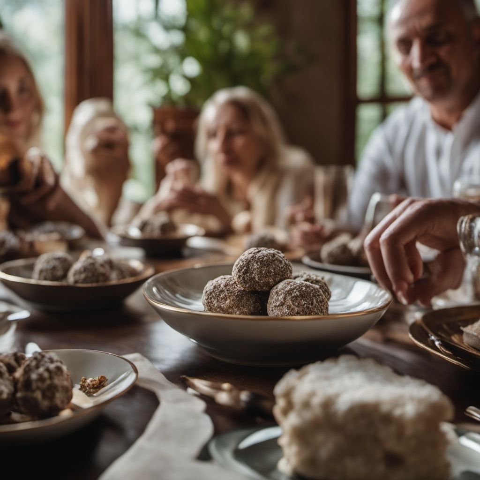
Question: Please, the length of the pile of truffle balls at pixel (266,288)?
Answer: ~11.4 cm

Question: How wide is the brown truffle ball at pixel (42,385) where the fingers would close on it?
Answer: ~4.4 cm

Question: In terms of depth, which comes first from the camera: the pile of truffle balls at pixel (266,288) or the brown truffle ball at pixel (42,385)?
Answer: the brown truffle ball

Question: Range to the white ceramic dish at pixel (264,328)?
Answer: ~70.3 cm

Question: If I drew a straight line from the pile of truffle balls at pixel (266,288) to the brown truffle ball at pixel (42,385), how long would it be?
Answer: ~22.4 cm

